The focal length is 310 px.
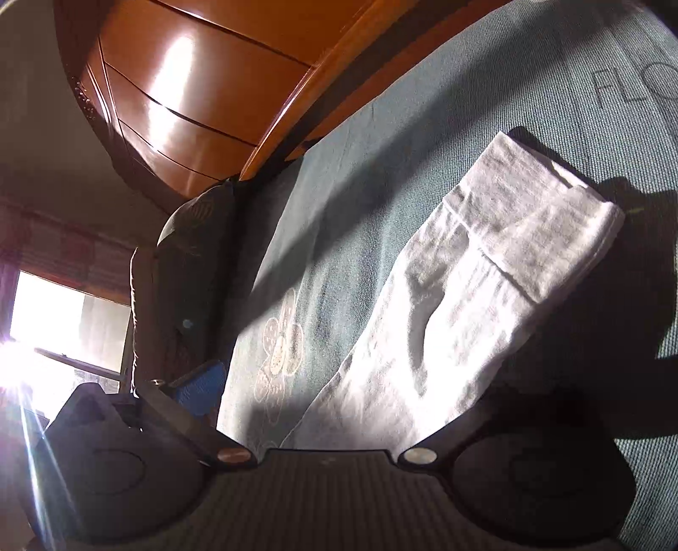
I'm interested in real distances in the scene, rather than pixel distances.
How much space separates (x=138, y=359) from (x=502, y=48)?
1.044 m

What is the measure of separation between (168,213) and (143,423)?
160.3 centimetres

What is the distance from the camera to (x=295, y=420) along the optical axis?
254 mm

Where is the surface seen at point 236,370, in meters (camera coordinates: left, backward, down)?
(0.148, -0.485, 0.126)

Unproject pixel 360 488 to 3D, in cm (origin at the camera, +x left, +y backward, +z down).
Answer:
(-0.6, -4.9, 3.6)

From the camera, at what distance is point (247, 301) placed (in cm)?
51.8

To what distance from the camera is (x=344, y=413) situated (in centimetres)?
19.0

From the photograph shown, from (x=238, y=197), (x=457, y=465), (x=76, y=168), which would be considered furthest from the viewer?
(x=76, y=168)

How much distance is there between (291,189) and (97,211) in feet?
7.856

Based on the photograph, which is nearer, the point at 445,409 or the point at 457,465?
the point at 457,465

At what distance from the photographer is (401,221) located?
194mm

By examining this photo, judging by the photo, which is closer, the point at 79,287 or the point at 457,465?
the point at 457,465

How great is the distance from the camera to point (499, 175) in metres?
0.122

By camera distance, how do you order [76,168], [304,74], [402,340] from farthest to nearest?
[76,168], [304,74], [402,340]

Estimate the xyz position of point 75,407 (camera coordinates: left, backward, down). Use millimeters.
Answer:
(71, -63, 33)

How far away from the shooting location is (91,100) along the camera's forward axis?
55.5cm

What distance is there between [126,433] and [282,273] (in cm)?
33.0

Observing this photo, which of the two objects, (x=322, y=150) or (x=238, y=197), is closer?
(x=322, y=150)

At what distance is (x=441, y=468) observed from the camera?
5.5 cm

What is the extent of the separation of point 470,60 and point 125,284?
2512 millimetres

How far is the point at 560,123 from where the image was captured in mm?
102

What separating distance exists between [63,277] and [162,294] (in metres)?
1.885

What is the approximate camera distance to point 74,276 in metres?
1.863
